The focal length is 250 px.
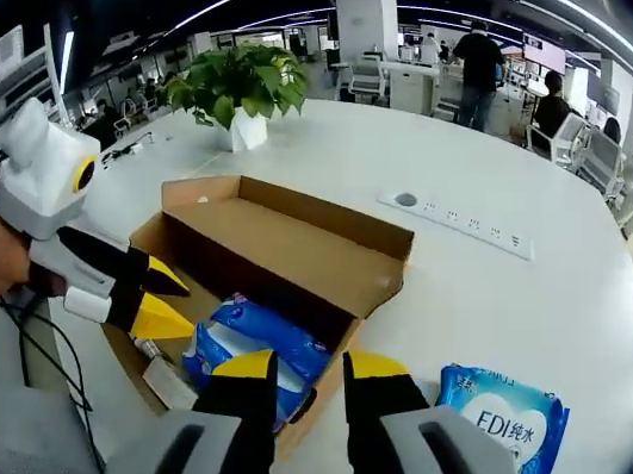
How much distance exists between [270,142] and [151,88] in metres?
6.312

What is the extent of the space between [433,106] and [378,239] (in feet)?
10.088

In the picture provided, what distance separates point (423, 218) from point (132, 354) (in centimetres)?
43.9

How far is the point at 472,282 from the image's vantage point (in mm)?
283

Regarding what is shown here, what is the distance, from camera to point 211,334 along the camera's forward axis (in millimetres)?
203

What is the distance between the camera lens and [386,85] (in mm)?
2578

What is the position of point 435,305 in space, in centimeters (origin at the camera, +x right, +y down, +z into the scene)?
(14.2, 8.1, 26.8)

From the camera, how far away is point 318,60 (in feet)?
14.387

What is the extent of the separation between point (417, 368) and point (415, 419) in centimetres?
19.8

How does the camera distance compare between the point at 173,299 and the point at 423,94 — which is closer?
the point at 173,299

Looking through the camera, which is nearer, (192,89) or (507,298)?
(507,298)

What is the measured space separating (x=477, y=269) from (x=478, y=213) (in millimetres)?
138

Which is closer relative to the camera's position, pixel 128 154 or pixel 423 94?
pixel 128 154

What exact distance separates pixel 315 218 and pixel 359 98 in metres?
3.279

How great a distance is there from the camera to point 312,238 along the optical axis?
0.309 metres

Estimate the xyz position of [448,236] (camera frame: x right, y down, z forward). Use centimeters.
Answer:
(20.4, -0.2, 34.9)

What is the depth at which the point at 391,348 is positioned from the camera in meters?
0.237

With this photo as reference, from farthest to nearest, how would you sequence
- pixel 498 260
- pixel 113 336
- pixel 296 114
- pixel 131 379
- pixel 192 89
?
pixel 296 114
pixel 192 89
pixel 498 260
pixel 113 336
pixel 131 379

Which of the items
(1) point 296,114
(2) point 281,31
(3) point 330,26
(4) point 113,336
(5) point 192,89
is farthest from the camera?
(2) point 281,31

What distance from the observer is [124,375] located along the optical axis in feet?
0.687

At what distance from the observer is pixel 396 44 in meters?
3.903

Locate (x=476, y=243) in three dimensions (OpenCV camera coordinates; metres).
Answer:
(0.247, 0.009, 0.333)

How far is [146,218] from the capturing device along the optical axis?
449mm
